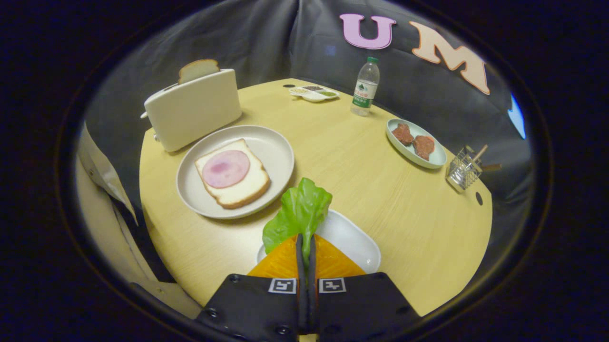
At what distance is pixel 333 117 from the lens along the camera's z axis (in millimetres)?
408

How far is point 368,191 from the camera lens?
25.7cm

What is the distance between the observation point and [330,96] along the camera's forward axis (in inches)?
19.02

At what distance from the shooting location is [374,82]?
1.064ft

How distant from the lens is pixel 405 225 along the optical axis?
21.6 cm

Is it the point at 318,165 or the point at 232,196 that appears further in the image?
the point at 318,165

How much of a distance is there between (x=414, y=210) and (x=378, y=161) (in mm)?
141

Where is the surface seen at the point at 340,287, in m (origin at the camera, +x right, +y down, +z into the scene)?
(0.016, 0.063, 0.057)

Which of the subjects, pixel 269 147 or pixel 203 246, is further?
pixel 269 147

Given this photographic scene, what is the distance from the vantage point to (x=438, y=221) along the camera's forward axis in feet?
0.721

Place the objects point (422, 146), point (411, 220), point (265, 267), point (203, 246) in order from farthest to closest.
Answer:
1. point (422, 146)
2. point (411, 220)
3. point (203, 246)
4. point (265, 267)

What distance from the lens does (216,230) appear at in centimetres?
18.1

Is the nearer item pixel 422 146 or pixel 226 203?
pixel 226 203

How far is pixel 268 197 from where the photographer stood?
0.214 m

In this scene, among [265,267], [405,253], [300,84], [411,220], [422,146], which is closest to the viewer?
[265,267]

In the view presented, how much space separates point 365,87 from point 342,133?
0.179 metres

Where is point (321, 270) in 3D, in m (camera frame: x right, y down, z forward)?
(0.008, 0.067, 0.081)

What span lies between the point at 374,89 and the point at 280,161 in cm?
35.2

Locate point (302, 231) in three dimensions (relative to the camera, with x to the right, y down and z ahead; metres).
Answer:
(-0.006, 0.056, 0.133)

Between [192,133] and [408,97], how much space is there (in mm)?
743

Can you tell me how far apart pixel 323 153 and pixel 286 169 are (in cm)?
9.8

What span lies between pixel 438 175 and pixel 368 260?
0.320 m

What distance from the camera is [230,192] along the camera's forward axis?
0.652 feet
